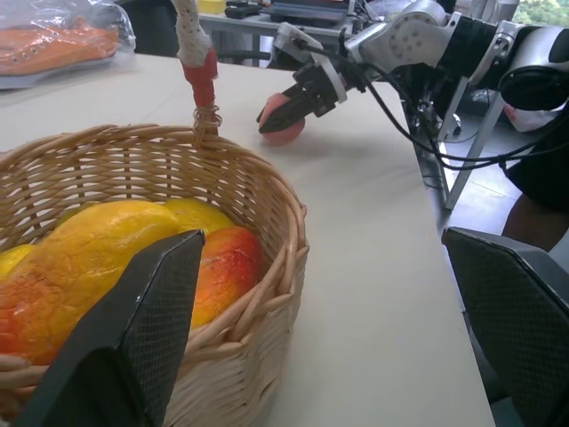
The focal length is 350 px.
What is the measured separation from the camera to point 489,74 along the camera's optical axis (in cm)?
37.7

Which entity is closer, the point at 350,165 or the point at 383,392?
the point at 383,392

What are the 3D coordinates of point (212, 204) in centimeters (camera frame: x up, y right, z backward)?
(1.0, -5.7, -28.0)

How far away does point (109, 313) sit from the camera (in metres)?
0.06

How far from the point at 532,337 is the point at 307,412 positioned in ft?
0.54

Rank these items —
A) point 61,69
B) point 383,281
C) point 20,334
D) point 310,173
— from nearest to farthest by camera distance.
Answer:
point 20,334 < point 383,281 < point 310,173 < point 61,69

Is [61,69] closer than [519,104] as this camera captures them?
No

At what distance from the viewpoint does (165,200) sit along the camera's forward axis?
0.950ft

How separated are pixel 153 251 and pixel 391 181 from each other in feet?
1.22

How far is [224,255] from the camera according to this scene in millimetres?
200

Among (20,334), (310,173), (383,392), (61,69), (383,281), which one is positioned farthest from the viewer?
(61,69)

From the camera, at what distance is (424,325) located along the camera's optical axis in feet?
0.85

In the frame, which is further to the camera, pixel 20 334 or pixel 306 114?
pixel 306 114

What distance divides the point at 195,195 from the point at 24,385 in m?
0.19

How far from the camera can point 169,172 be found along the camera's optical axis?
276mm

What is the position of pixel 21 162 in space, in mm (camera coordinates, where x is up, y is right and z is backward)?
(33, -161, -213)

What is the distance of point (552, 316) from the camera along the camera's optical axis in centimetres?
6.1

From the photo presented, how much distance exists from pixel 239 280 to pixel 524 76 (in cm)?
34.8

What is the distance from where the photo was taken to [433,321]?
263mm

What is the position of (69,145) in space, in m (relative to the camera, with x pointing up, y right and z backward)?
(0.048, -0.144, -0.234)

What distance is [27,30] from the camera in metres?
0.56

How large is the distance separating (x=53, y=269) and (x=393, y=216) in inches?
11.74

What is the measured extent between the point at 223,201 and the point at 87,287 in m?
0.14
